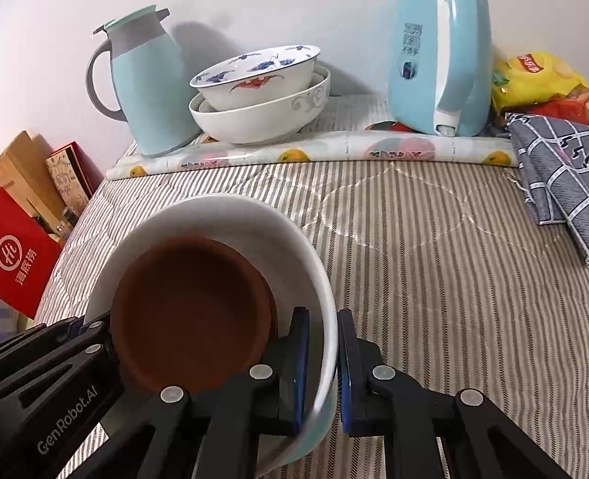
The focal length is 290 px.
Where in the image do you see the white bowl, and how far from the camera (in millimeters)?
(223, 215), 130 millimeters

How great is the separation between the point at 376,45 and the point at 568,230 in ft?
1.248

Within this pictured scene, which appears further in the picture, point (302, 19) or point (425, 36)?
point (302, 19)

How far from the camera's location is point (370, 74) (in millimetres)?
405

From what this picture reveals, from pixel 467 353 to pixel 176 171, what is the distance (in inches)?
16.01

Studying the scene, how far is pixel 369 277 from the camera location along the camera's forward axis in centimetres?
23.1

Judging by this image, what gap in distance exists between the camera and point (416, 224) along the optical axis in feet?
0.831

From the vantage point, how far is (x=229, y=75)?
1.277ft

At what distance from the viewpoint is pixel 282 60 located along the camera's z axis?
387 millimetres

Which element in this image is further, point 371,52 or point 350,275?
point 371,52

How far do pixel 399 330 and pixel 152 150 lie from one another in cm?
43.2

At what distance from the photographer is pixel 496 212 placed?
0.242 meters

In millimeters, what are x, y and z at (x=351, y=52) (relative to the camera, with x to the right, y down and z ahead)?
(84, -300, 383)

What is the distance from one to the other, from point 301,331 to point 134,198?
14.67 inches

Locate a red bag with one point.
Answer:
(9, 252)

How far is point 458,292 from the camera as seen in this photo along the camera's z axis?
0.204m

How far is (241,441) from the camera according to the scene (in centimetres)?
5.3

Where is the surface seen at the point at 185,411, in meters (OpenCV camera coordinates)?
(-0.030, 0.045, 0.063)

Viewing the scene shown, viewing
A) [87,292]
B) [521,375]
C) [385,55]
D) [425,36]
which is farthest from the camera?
[385,55]
